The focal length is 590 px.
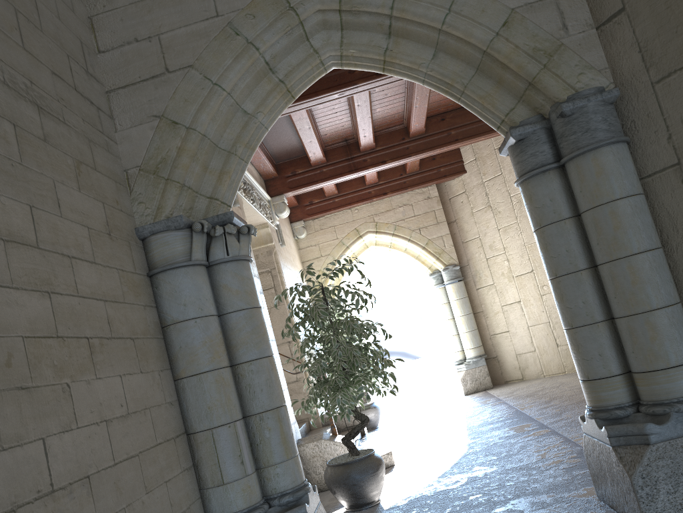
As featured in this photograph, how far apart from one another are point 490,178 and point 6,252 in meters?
7.09

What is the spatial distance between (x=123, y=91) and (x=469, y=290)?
647 centimetres

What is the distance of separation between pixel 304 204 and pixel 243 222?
5544 millimetres

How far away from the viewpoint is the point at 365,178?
7993 millimetres

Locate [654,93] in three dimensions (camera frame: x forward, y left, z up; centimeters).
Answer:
(239, -127, 77)

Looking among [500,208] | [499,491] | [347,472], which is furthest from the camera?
[500,208]

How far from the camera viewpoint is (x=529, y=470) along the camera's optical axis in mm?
3603

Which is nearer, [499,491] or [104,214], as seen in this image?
[104,214]

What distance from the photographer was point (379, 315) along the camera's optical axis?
33.2 feet

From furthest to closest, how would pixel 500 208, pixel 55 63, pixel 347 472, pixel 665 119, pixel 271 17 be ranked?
1. pixel 500 208
2. pixel 347 472
3. pixel 271 17
4. pixel 665 119
5. pixel 55 63

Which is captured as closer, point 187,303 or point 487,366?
point 187,303

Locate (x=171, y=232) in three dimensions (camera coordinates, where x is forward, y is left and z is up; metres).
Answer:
(2.56, 0.74, 0.22)

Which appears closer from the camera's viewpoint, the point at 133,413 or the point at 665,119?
the point at 133,413

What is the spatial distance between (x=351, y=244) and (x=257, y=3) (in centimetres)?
581

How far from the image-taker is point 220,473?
2.43 m

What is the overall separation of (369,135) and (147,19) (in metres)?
3.88

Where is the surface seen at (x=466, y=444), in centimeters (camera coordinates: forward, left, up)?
(486, -103, -132)

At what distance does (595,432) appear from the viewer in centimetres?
258

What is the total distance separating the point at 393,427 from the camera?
273 inches

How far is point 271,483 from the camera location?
256 centimetres

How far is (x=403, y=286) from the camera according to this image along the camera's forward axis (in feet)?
33.2

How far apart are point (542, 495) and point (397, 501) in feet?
3.19

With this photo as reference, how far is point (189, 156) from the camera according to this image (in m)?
2.61
